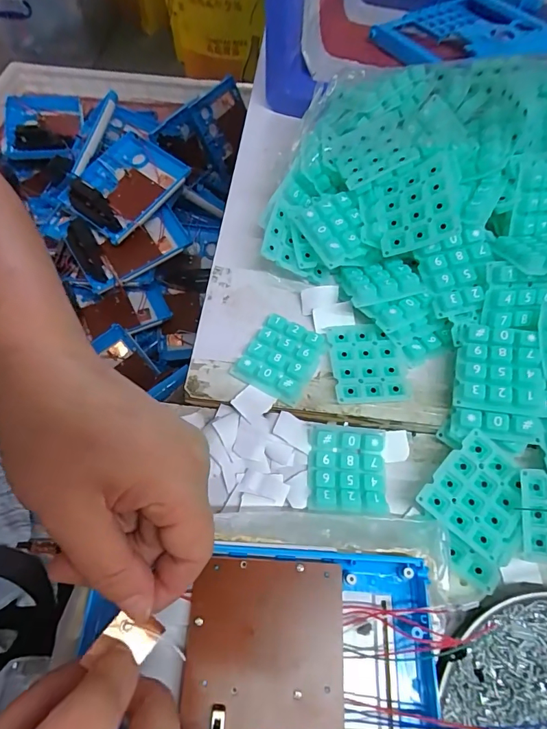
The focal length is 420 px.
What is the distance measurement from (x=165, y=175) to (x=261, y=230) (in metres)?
0.387

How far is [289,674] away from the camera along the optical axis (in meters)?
0.191

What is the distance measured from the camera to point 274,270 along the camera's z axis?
0.325m

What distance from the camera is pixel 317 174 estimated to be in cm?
31.9

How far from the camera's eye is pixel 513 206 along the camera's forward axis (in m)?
0.281

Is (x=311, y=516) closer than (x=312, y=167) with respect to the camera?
Yes

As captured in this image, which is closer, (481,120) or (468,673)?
(468,673)

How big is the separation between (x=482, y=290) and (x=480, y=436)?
3.77 inches

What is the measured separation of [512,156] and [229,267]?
0.693 feet

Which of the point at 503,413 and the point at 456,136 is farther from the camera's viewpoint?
the point at 456,136

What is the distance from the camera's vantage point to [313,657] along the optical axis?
194 millimetres

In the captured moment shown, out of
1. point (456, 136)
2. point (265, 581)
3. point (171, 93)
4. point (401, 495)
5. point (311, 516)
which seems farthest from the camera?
point (171, 93)

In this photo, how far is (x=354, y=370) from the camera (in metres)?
0.284

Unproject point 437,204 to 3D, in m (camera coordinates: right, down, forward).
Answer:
(0.107, -0.105, 0.273)

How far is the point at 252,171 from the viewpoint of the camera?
396 millimetres

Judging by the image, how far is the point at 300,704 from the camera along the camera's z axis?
18.7 cm

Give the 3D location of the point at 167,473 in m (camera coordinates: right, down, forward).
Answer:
(-0.042, 0.043, 0.166)

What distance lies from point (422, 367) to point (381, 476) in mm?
82

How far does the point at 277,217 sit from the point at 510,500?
24.2 centimetres

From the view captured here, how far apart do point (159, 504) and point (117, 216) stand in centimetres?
55.5

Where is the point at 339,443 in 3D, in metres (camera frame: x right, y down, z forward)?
(0.043, 0.051, 0.270)

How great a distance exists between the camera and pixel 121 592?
0.170 metres

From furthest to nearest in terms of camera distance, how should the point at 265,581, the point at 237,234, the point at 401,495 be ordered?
the point at 237,234 → the point at 401,495 → the point at 265,581
